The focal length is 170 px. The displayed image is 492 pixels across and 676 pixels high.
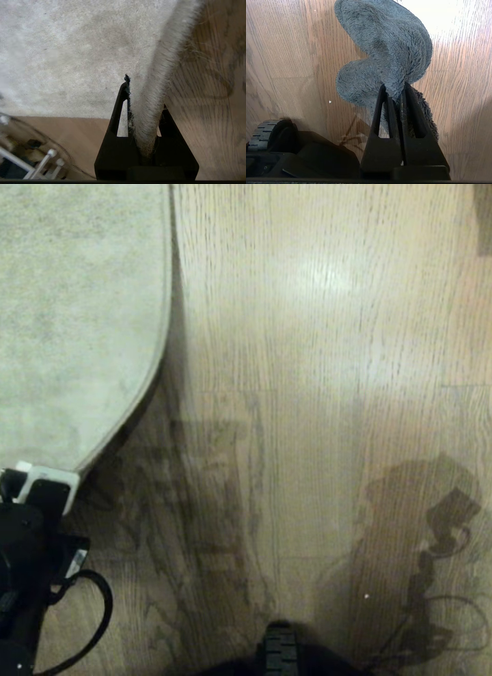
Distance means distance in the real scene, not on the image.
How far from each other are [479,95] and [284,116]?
2.029ft

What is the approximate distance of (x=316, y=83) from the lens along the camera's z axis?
50.1 centimetres

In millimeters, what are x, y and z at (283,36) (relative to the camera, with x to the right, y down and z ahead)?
(-223, -146, 451)

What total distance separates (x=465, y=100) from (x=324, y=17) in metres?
0.464

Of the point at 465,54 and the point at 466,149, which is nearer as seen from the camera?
the point at 465,54

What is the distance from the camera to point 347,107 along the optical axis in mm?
525

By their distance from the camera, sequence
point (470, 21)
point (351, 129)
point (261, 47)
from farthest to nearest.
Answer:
point (351, 129) → point (261, 47) → point (470, 21)

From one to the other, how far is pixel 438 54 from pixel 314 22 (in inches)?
13.20

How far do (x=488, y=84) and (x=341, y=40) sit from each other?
0.436m

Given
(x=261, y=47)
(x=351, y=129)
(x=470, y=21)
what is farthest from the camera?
(x=351, y=129)

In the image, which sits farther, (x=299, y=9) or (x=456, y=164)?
(x=456, y=164)

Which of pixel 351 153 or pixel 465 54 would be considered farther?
pixel 351 153

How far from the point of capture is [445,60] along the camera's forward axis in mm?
440

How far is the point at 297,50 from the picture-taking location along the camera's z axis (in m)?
0.463

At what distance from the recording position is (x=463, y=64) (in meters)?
0.439

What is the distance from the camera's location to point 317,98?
0.521 metres

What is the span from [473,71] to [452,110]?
137mm

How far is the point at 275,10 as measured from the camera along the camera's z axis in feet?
1.393

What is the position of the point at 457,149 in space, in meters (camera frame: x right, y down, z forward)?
(0.317, 0.207, 0.565)

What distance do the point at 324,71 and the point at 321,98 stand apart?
0.291ft

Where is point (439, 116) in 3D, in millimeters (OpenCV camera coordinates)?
(230, 81, 517)

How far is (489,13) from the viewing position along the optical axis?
0.383 m

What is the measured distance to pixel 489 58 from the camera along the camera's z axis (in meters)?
0.425
